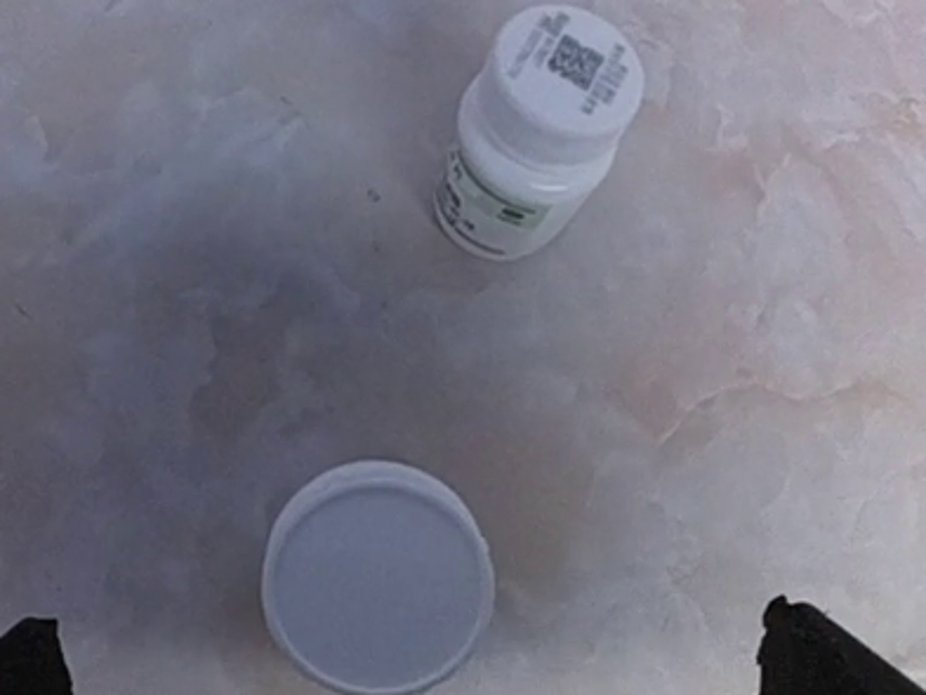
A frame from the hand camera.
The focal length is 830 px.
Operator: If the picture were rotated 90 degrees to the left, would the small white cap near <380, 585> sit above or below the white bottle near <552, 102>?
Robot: below
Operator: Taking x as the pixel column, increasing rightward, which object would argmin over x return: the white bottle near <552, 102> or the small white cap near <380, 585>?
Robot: the small white cap
